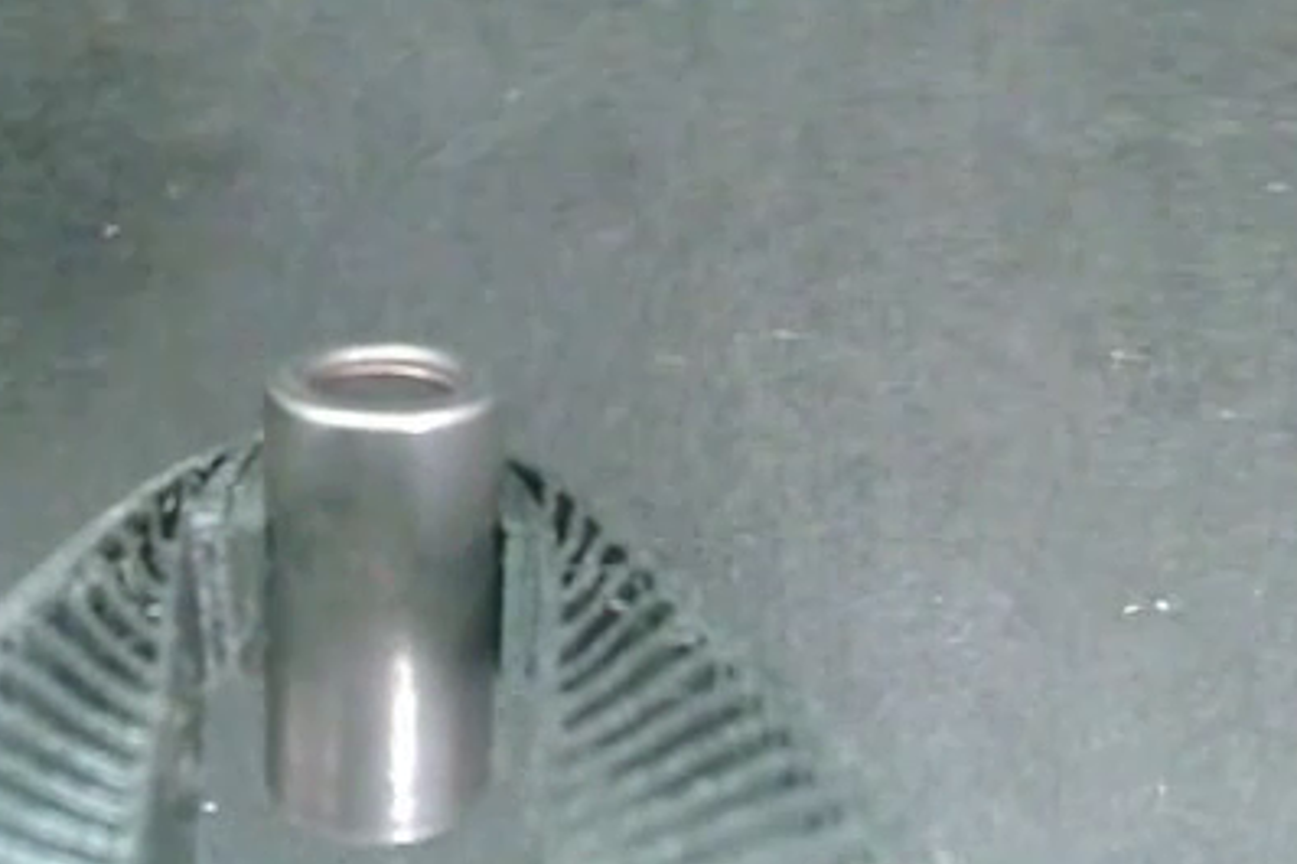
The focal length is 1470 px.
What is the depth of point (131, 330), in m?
0.205
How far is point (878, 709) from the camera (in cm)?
20.2
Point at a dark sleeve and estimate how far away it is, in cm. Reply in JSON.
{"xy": [379, 624], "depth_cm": 11.7}
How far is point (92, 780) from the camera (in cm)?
9.1
